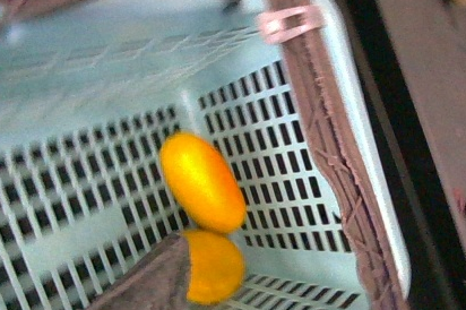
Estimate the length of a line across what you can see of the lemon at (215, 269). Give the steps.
True span: about 6.5 cm
Opposite edges: (213, 233), (217, 302)
Apparent span = sqrt((217 - 213)^2 + (302 - 233)^2) = 69 px
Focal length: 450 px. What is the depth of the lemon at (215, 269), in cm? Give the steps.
Depth = focal length * true span / apparent span = 450 * 6.5 / 69 = 42.4 cm
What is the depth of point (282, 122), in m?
0.399
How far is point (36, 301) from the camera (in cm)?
34.7
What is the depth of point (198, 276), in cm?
41.3
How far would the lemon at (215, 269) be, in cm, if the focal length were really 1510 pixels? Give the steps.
Depth = focal length * true span / apparent span = 1510 * 6.5 / 69 = 142.2 cm
